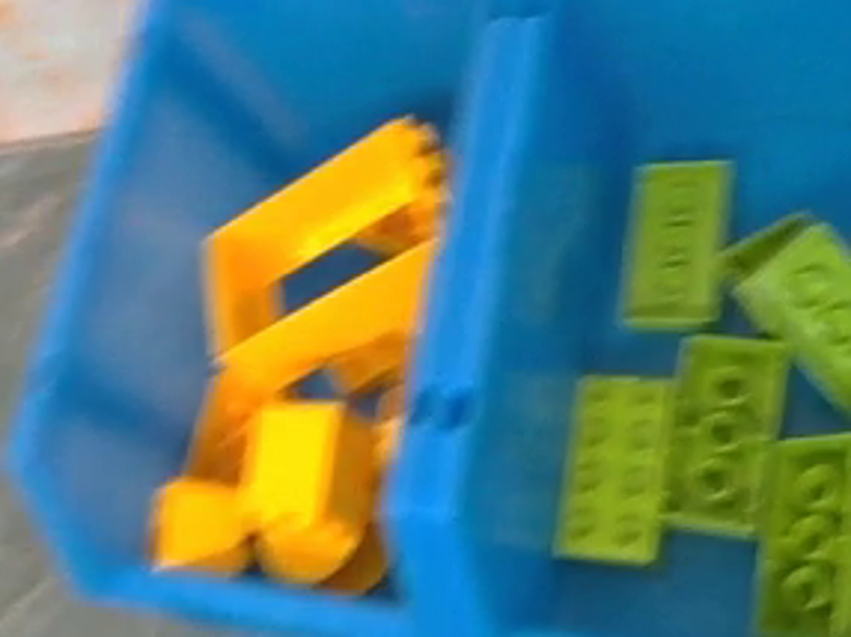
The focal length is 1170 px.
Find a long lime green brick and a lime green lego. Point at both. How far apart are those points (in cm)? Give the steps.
Long lime green brick: at (730, 400), depth ≈ 38.7 cm
Lime green lego: at (623, 415), depth ≈ 39.9 cm
Offset across the image ≈ 3.3 cm
Depth offset = 39.9 - 38.7 = 1.2 cm
Total distance = √(offset across the image² + depth offset²) = √(3.3² + 1.2²) = 3.5 cm
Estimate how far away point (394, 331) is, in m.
0.430
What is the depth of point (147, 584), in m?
0.417
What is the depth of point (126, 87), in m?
0.434
